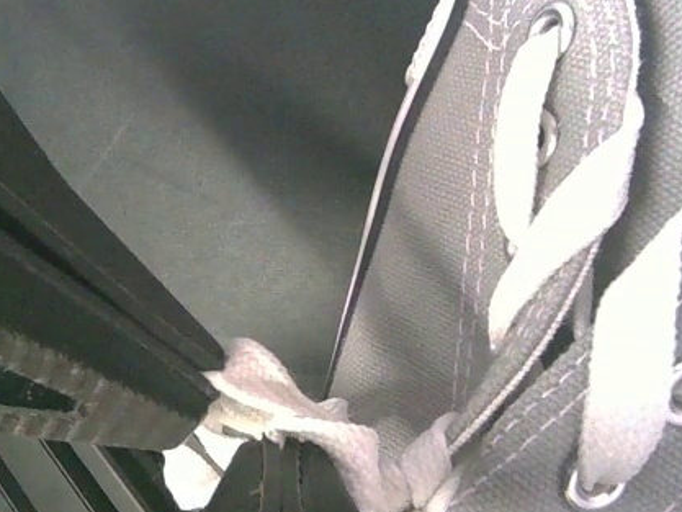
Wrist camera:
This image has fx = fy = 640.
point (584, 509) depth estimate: 9 cm.
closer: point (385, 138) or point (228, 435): Point (228, 435).
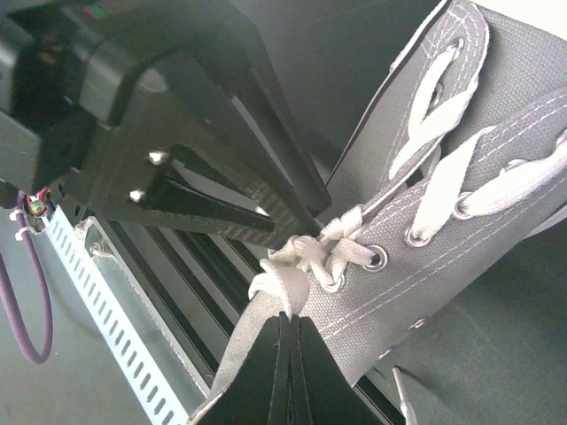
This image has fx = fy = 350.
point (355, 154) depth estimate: 15 cm.
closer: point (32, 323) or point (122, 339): Point (122, 339).
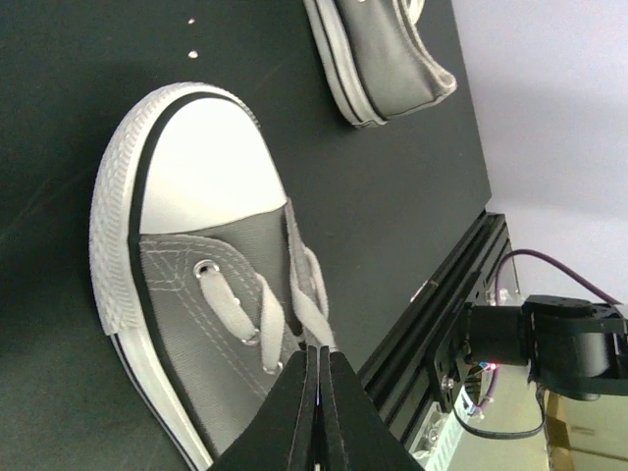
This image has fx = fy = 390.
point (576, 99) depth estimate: 53 cm.
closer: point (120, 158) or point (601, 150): Point (120, 158).
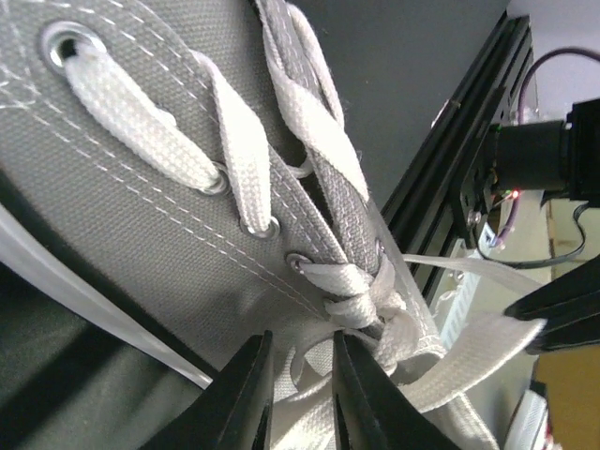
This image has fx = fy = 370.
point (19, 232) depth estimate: 7 cm.
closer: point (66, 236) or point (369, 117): Point (66, 236).
